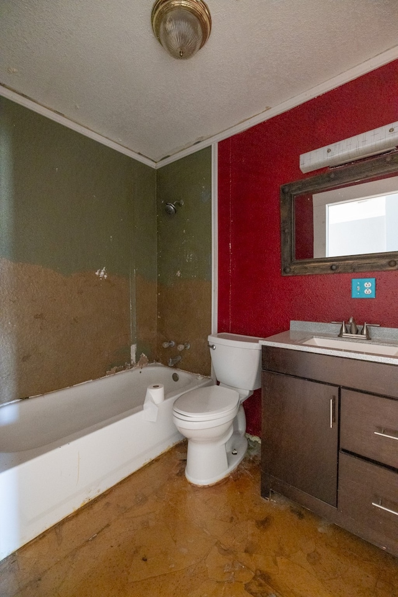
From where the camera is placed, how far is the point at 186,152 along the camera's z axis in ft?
7.41

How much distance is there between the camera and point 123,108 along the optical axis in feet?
5.79

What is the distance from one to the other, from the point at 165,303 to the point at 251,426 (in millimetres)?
1257

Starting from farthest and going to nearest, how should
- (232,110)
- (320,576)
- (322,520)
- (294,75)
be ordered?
1. (232,110)
2. (294,75)
3. (322,520)
4. (320,576)

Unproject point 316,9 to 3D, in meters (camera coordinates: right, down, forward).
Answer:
(0.51, -1.26, 1.15)

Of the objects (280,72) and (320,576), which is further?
(280,72)

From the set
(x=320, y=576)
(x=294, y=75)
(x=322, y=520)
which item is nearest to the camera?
(x=320, y=576)

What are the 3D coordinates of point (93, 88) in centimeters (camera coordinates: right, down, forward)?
(-64, -127, 159)

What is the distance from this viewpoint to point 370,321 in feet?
4.71

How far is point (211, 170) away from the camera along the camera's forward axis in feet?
6.95

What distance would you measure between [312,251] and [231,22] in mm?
1191

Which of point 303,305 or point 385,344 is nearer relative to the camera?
point 385,344

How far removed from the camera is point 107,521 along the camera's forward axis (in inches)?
49.5

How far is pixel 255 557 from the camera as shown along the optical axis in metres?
1.08

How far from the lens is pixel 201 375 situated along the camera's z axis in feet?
7.14

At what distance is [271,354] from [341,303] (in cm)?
57

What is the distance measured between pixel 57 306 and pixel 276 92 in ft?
6.58

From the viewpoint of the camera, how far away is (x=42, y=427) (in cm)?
170

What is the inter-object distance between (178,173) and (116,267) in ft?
3.28

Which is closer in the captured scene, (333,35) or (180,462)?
(333,35)

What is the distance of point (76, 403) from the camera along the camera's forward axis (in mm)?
1894

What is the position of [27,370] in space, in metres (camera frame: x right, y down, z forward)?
(-1.12, 0.47, 1.72)

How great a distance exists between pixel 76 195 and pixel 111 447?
67.1 inches
